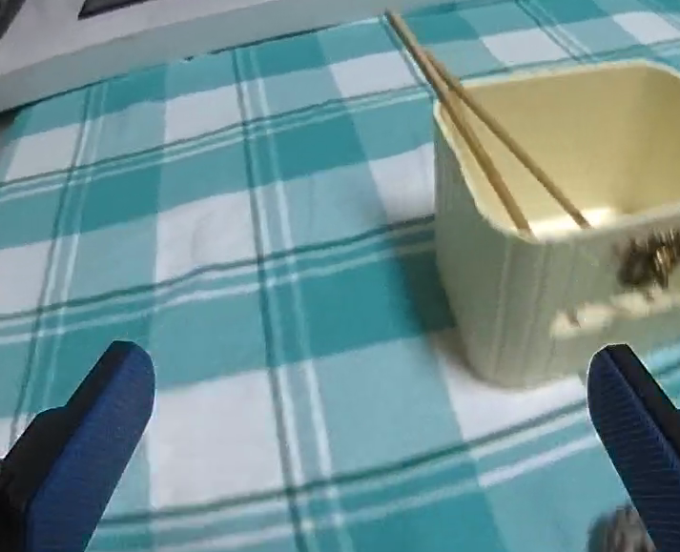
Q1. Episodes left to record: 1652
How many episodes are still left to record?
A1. 1652 episodes

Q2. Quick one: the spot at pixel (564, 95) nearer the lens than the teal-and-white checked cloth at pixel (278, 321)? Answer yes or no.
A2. yes

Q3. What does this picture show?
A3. A robot's gripper is over a teal and white plaid cloth, facing a pale yellow container with two thin wooden sticks resting in it.

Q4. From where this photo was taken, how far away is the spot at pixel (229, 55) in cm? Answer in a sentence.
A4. The camera's distance to the spot at pixel (229, 55) comes out to 61.3 cm.

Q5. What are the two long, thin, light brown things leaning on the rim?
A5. They are thin wooden sticks that look like chopsticks.

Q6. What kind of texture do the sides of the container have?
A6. Its sides have vertical ridges or grooves.

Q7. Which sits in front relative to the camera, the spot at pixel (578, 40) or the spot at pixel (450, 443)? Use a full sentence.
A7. Comparing how far the spot at pixel (578, 40) and the spot at pixel (450, 443) are from the camera, the nearer is the spot at pixel (450, 443).

